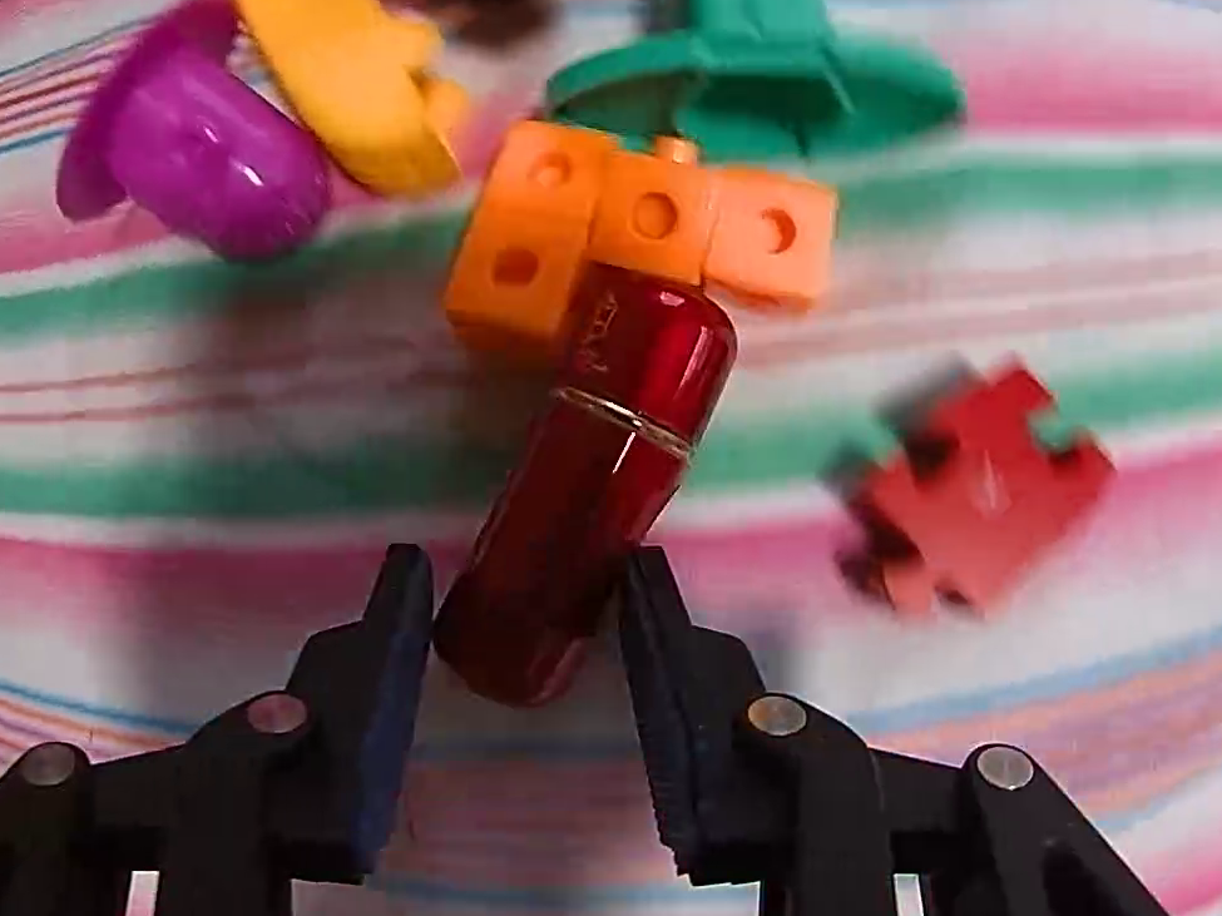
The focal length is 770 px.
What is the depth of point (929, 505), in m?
0.106
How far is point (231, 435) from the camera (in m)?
0.145
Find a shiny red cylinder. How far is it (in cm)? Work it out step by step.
Position in the image: (648, 355)
Edges: (520, 462), (655, 520)
Size in pixels = sqrt((655 - 520)^2 + (520 - 462)^2) = 147 px
True size: about 2.1 cm
Distance from the camera = focal length * true size / size in pixels = 770 * 2.1 / 147 = 11.0 cm
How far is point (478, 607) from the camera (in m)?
0.108
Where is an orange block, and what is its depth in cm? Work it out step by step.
Position in the image: (523, 253)
Edges: (470, 218), (586, 255)
Size in pixels = sqrt((586 - 470)^2 + (255 - 218)^2) = 122 px
True size: about 1.9 cm
Distance from the camera = focal length * true size / size in pixels = 770 * 1.9 / 122 = 12.0 cm
